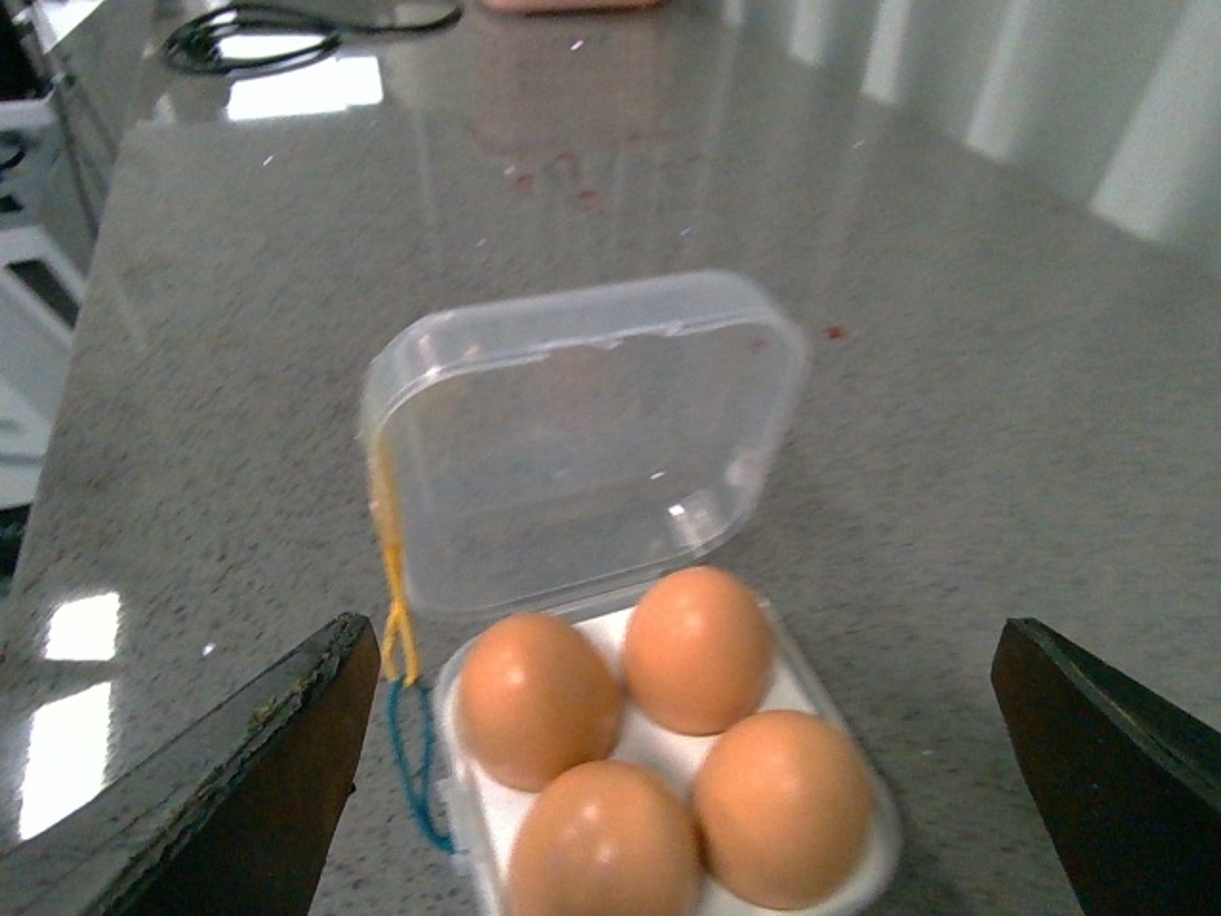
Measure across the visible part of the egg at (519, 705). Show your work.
Real size: about 4.1 cm
Edge pixels: (460, 736), (604, 662)
Size in the image = sqrt((604 - 460)^2 + (736 - 662)^2) = 162 px
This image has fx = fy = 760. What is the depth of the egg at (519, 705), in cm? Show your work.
Depth = focal length * real size / size in the image = 760 * 4.1 / 162 = 19.2 cm
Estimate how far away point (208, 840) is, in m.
0.066
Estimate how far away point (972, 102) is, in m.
0.659
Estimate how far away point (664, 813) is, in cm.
16.6
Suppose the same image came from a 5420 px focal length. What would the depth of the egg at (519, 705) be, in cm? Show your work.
Depth = focal length * real size / size in the image = 5420 * 4.1 / 162 = 137.2 cm
